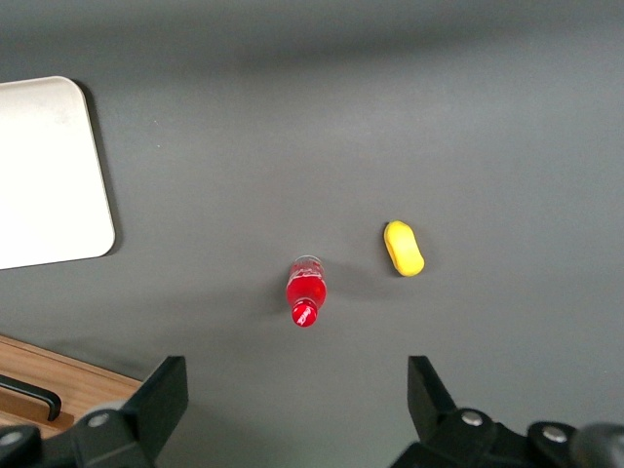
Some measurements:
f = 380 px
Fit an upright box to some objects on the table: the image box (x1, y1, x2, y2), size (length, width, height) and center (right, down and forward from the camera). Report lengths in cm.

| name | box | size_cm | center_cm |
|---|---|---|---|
| red bottle | [286, 255, 327, 328] | [4.8, 4.1, 18.5] | [-0.7, 6.5, 50.2] |
| yellow object | [384, 220, 425, 277] | [8.1, 4.2, 5.1] | [13.3, 1.9, 56.3] |

